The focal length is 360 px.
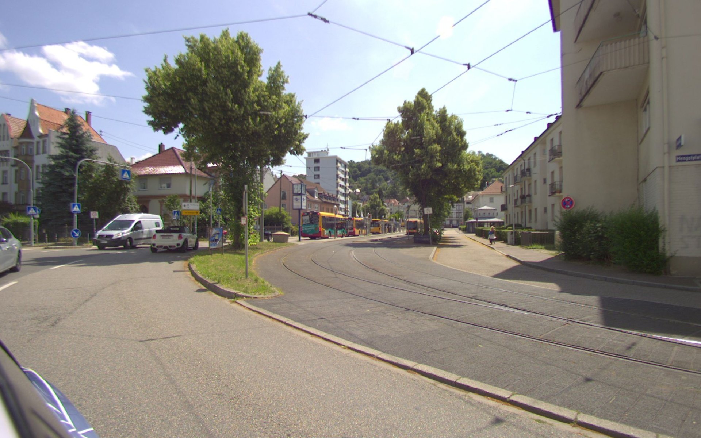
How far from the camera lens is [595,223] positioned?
14203mm

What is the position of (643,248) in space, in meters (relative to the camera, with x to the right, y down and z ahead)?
(9.33, 0.92, 11.41)

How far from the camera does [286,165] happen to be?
83.7 ft

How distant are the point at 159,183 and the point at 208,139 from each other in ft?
86.1

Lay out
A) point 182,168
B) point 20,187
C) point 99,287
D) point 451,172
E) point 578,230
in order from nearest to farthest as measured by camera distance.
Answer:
point 99,287, point 578,230, point 451,172, point 182,168, point 20,187

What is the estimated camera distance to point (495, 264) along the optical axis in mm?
15354

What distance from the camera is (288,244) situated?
28.9 meters

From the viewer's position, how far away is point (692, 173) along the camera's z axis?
10805mm

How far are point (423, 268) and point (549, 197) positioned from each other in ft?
86.0

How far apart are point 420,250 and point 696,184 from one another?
44.6ft

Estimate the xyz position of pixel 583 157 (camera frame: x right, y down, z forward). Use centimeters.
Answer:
(1091, -268, 1665)

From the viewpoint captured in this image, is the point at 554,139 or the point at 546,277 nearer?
the point at 546,277

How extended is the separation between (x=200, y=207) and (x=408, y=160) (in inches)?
963

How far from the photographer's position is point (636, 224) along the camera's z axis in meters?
11.7

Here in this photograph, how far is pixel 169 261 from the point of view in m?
13.9

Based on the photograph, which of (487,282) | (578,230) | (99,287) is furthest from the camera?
(578,230)

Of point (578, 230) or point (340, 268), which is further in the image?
point (578, 230)

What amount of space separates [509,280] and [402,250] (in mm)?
13427

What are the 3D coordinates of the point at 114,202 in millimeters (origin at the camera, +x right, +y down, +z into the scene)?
(-22703, -1519, 35879)

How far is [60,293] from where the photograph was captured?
7.78 meters

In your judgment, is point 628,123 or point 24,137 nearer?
point 628,123

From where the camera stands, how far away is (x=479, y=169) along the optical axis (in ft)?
108

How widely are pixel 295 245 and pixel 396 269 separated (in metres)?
17.6
